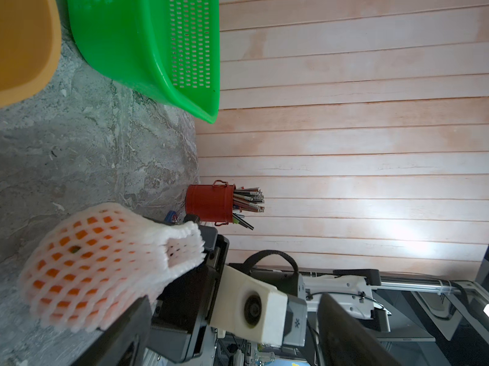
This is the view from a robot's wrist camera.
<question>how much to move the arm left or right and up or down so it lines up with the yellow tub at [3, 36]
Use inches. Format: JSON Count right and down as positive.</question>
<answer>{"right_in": -4.9, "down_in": -4.2}</answer>
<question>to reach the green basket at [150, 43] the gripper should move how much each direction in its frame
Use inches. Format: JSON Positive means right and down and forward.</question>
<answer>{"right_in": -2.5, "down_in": -4.3, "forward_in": 4.9}</answer>
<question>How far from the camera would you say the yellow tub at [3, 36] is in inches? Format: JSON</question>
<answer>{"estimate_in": 4.3}</answer>
